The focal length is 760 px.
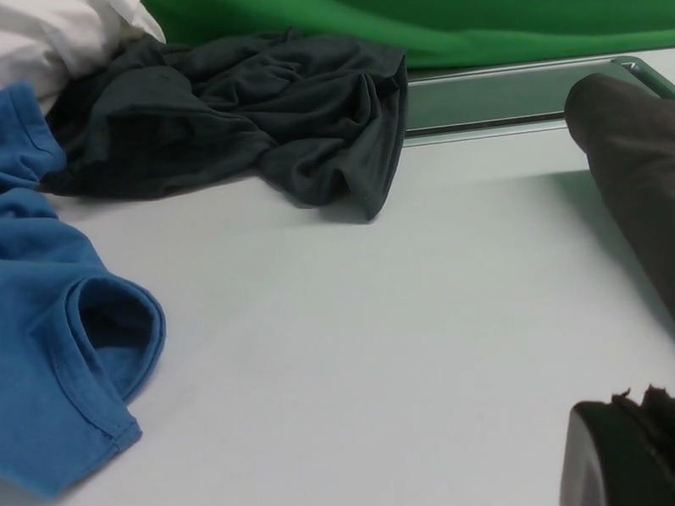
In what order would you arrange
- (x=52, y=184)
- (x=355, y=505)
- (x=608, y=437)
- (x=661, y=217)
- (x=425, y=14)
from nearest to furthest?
(x=608, y=437)
(x=355, y=505)
(x=661, y=217)
(x=52, y=184)
(x=425, y=14)

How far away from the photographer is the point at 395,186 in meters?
0.491

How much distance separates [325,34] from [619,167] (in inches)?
10.84

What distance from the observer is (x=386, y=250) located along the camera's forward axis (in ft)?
1.409

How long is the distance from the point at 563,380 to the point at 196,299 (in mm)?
190

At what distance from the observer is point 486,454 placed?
30.6cm

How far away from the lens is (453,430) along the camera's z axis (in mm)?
318

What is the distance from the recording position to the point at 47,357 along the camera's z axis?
33.3 centimetres

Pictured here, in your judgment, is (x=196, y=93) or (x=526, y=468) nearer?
(x=526, y=468)

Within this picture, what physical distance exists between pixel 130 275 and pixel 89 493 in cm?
15.0

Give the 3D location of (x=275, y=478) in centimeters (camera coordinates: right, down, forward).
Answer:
(-2.5, 9.0, 30.4)

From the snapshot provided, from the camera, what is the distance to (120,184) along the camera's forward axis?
494 millimetres

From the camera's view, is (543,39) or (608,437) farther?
(543,39)

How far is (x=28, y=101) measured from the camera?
46.9 centimetres

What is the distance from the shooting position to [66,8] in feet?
1.619

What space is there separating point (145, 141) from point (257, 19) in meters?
0.168

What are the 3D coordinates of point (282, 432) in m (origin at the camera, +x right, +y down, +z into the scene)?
(-0.023, 0.076, 0.323)

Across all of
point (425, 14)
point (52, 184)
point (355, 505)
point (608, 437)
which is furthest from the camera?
point (425, 14)

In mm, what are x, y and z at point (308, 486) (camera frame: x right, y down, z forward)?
(-11, 92, 300)

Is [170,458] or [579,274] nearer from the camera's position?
[170,458]

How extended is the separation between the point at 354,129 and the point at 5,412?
293 mm

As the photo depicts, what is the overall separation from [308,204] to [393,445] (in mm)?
201

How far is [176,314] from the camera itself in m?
0.396
